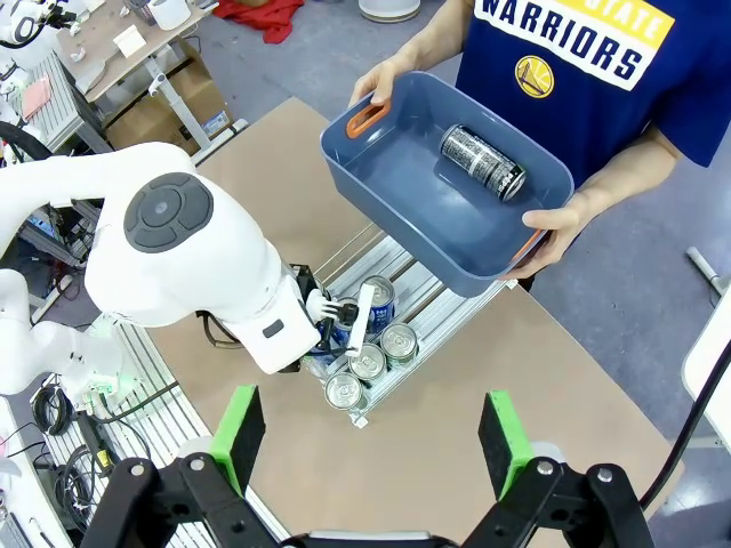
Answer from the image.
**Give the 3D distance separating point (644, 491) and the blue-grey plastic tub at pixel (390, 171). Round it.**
72cm.

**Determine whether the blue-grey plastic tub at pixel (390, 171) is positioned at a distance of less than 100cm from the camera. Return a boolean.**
True

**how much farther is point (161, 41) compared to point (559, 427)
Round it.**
63cm.

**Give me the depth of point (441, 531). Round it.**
59cm.

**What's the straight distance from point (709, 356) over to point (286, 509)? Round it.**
89cm.

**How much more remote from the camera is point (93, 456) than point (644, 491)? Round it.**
21cm.

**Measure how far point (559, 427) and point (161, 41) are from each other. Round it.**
175cm.

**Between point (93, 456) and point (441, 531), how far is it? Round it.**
80cm.

